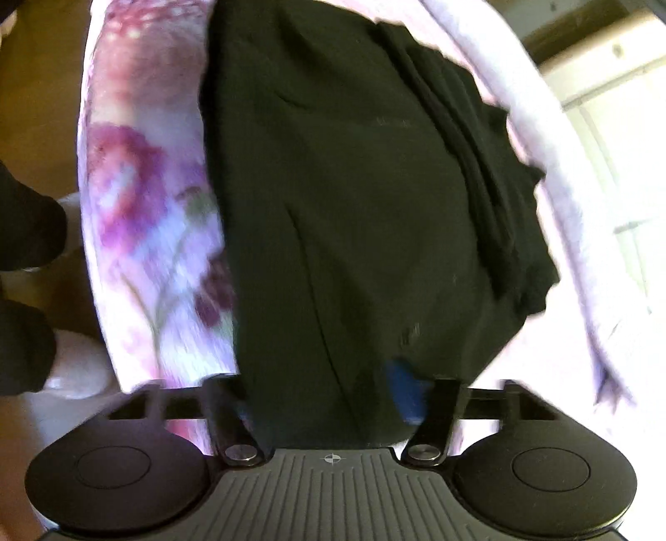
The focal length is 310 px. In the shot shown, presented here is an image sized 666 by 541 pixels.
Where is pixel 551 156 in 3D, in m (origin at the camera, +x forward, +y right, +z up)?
(0.580, 0.568, 0.355)

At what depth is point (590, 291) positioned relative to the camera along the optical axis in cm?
58.3

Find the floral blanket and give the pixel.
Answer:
[145, 200]

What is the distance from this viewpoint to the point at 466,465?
0.171 feet

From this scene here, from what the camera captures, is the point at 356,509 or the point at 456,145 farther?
the point at 456,145

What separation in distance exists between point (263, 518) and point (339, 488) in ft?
0.050

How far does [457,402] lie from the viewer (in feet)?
0.258

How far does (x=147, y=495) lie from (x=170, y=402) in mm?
40

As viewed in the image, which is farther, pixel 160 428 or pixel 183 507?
pixel 160 428

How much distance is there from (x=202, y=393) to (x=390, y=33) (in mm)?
442

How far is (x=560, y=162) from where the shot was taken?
57.1 centimetres

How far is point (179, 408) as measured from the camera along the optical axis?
0.080 m

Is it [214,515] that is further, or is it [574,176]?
[574,176]

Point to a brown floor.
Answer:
(37, 104)

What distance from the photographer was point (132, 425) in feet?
0.200

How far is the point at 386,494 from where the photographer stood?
0.156 feet

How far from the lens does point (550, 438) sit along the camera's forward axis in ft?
0.178

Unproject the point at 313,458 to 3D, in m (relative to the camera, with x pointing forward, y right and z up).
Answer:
(0.058, -0.003, -0.033)

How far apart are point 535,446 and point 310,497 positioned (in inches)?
1.98
